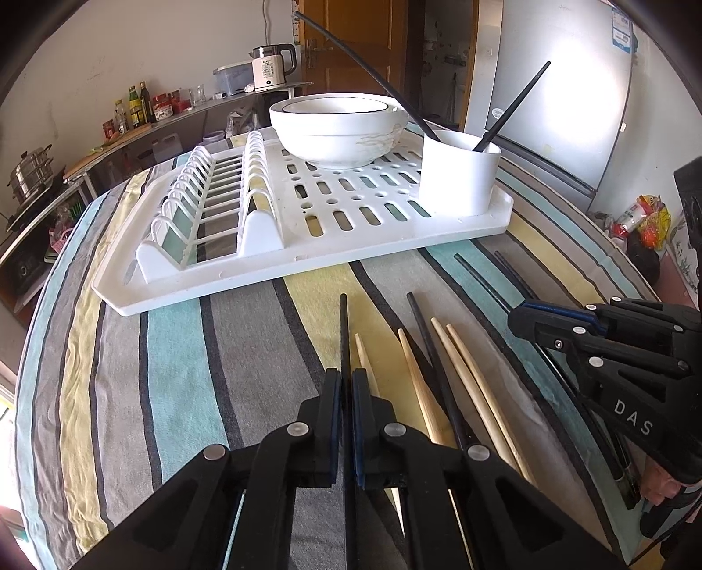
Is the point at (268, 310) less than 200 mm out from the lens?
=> yes
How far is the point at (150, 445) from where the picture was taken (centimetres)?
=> It's roughly 10.2 cm from the lens.
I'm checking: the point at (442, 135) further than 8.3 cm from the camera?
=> yes
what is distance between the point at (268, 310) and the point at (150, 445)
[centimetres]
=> Best guess: 10.9 cm.
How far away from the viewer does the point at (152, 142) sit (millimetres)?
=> Close to 924 mm.
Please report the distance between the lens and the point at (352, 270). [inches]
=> 7.1 in, roughly.
